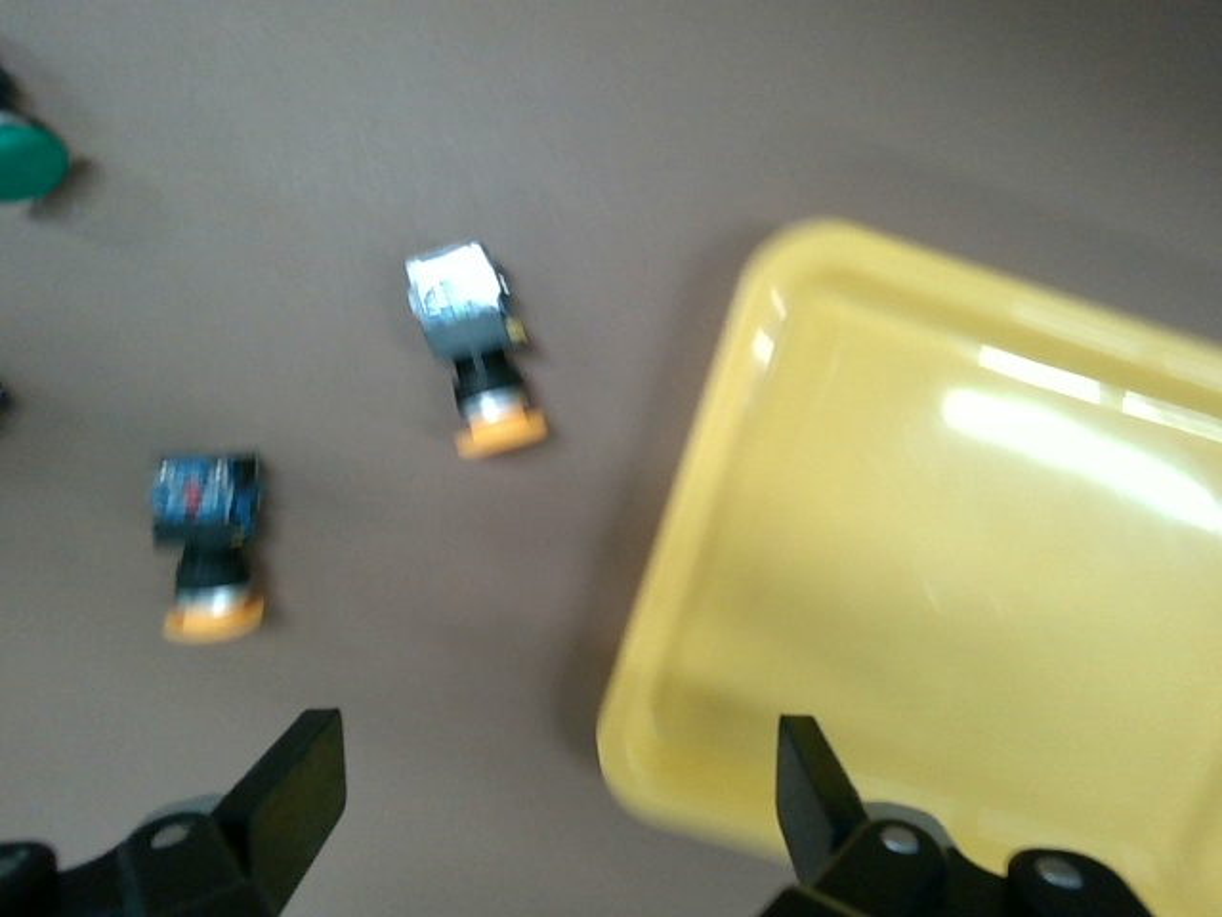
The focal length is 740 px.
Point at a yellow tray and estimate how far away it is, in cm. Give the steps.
Position in the image: (940, 543)
Edge pixels: (912, 805), (999, 275)
Span in pixels = √((999 − 912)² + (805 − 275)²) = 537 px
True span ≈ 25.1 cm
Depth = focal length × true span / span in pixels = 740 × 25.1 / 537 = 34.6 cm
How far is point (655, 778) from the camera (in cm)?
32.9
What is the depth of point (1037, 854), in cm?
10.1
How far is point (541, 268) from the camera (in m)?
0.320
